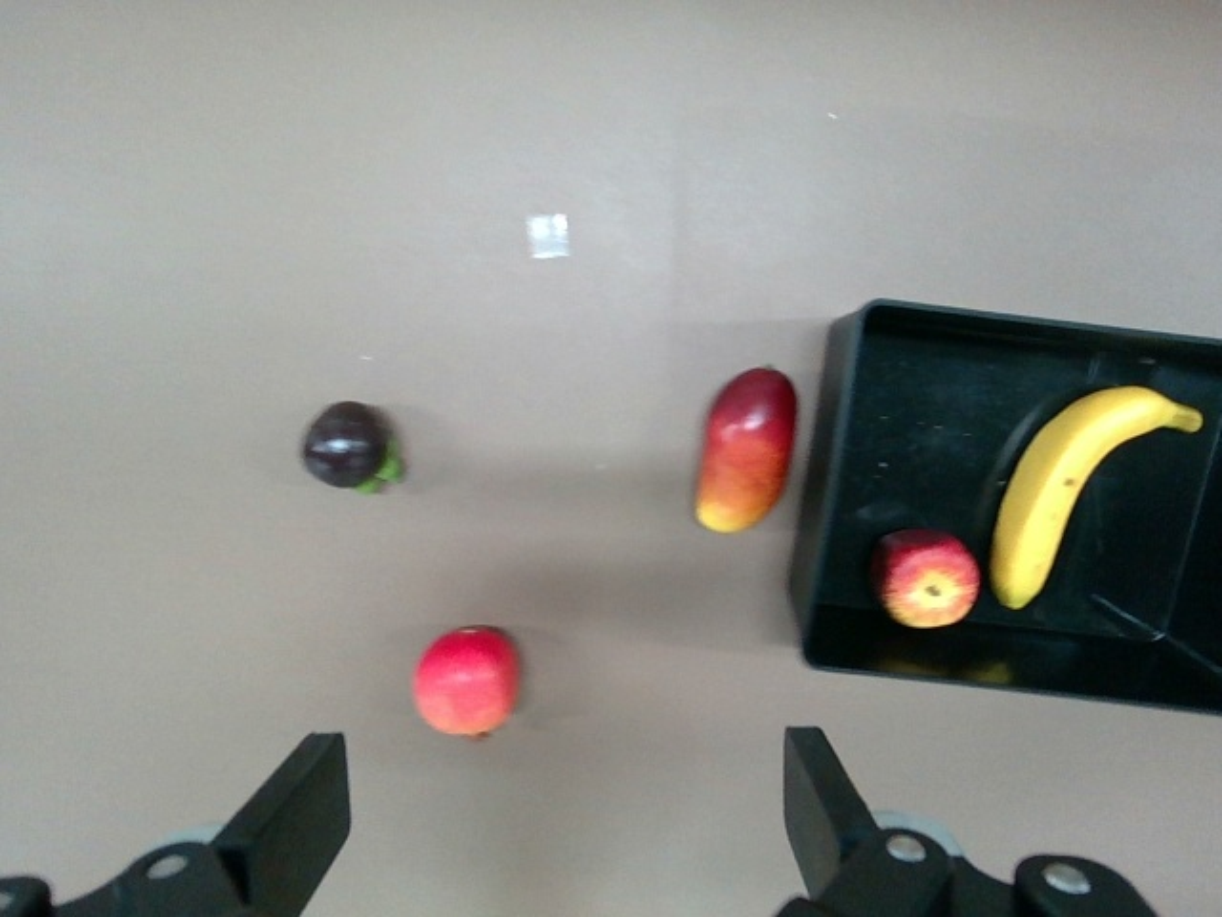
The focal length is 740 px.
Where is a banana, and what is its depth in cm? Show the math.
Pixel: (1079, 438)
Edges: (991, 560), (1156, 393)
Size in pixels = sqrt((1156 - 991)^2 + (560 - 393)^2) = 235 px
Physical size: about 16.1 cm
Distance = focal length * physical size / size in pixels = 740 * 16.1 / 235 = 50.7 cm
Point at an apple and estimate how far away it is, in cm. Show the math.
Pixel: (923, 572)
Edges: (926, 530), (926, 627)
Size in pixels = 627 - 530 = 97 px
Physical size: about 6.8 cm
Distance = focal length * physical size / size in pixels = 740 * 6.8 / 97 = 51.9 cm
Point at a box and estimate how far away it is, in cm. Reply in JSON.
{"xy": [936, 392], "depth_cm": 54.8}
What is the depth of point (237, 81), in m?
0.517
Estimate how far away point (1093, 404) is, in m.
0.522
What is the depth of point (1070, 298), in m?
0.533
